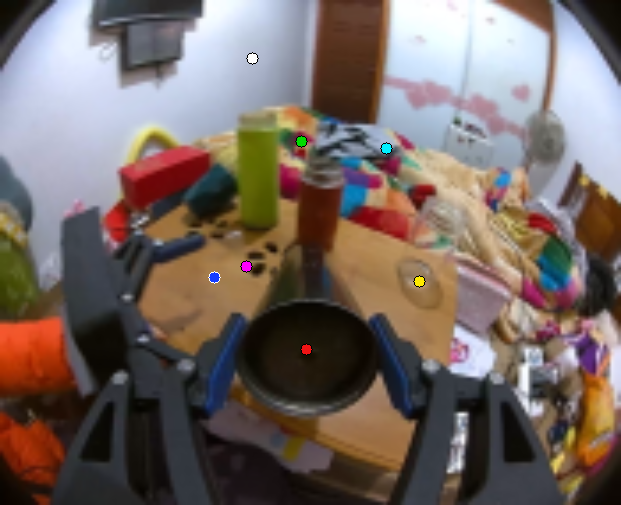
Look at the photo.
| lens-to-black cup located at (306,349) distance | 11.0 centimetres |
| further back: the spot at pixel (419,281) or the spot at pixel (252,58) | the spot at pixel (252,58) |
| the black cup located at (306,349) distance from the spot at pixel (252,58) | 227.6 centimetres |
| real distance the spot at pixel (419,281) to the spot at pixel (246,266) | 24.9 centimetres |
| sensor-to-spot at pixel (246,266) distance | 32.2 centimetres |
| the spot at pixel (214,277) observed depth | 30.1 centimetres |
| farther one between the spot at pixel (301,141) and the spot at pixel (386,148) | the spot at pixel (301,141) |
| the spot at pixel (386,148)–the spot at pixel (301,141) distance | 39.4 centimetres |
